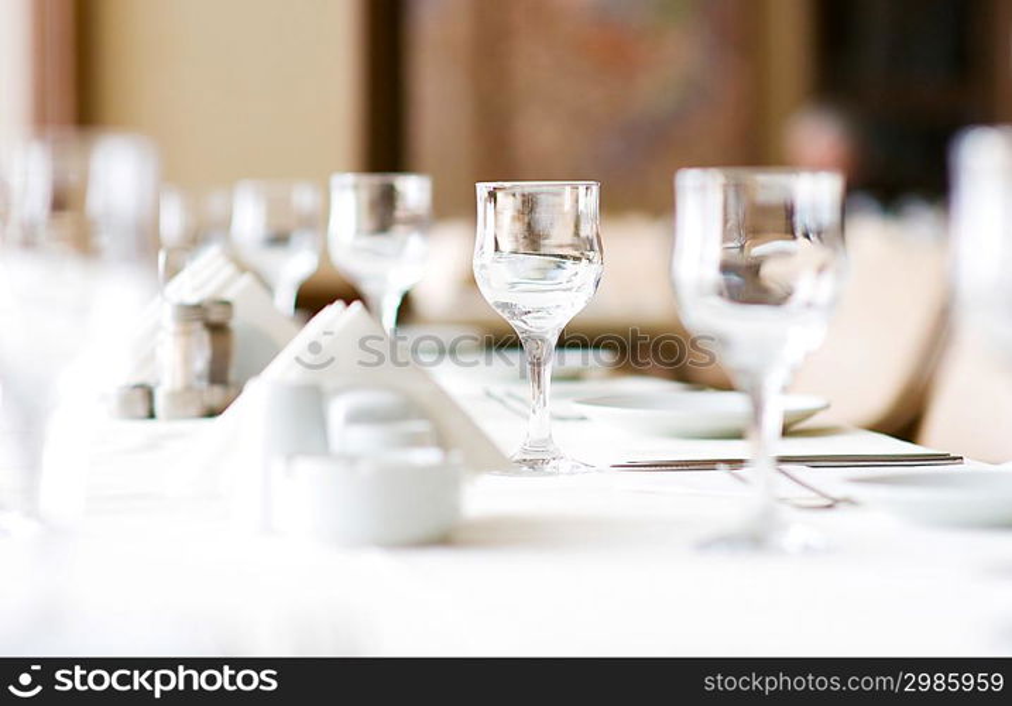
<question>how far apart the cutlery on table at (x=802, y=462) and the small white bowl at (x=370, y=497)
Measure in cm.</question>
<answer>33.0</answer>
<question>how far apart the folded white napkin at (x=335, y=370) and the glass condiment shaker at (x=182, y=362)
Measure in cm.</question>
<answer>29.5</answer>
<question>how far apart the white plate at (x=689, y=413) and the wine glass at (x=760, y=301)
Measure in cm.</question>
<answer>33.3</answer>
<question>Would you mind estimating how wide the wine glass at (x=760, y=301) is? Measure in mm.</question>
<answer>71</answer>
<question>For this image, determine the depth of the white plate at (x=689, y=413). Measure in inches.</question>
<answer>53.0</answer>
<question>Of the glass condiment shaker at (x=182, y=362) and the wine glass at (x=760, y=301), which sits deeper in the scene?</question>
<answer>glass condiment shaker</answer>
